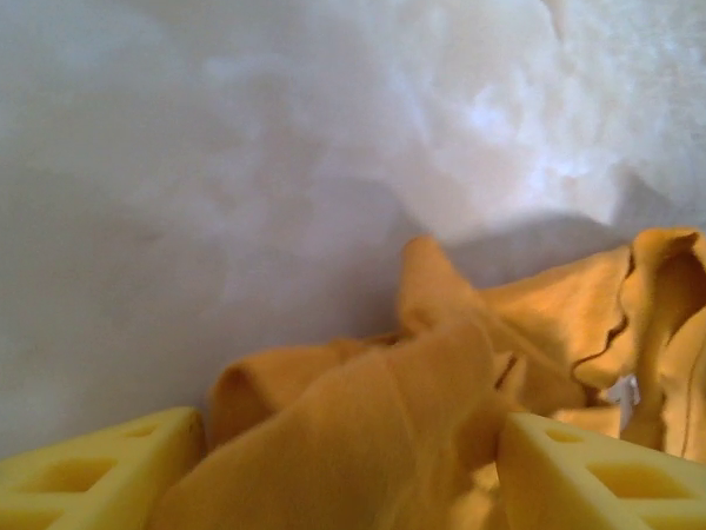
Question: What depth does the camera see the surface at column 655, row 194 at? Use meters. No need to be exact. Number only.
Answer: 0.21

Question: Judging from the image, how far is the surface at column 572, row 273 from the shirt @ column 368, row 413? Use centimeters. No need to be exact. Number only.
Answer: 10

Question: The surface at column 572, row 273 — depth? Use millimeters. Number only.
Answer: 150

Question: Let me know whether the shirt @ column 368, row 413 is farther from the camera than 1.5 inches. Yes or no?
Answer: yes

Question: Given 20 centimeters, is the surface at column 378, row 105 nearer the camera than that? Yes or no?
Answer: yes

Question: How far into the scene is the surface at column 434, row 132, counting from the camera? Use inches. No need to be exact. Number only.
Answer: 5

